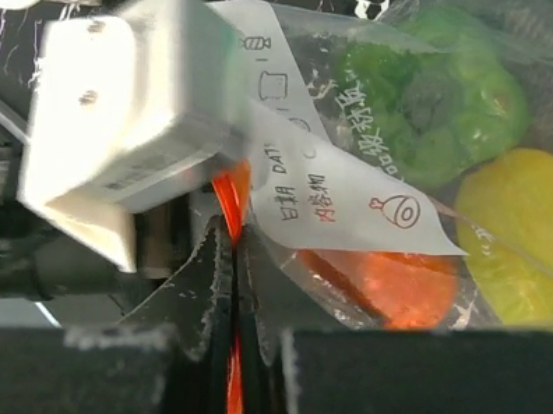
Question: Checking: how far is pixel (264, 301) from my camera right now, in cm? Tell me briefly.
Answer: 9.2 cm or so.

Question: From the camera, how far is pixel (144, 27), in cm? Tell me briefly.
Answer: Roughly 11.0 cm from the viewpoint.

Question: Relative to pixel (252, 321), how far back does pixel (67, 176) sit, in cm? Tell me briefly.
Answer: Depth difference is 3.2 cm.

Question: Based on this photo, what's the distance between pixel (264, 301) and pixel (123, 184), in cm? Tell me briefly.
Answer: approx 5.0 cm

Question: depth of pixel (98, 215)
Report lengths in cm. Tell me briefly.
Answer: 13.2 cm from the camera.

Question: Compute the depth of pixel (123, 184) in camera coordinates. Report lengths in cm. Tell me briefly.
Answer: Looks like 12.4 cm.

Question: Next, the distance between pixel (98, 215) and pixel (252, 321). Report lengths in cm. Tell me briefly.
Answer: Approximately 6.5 cm.

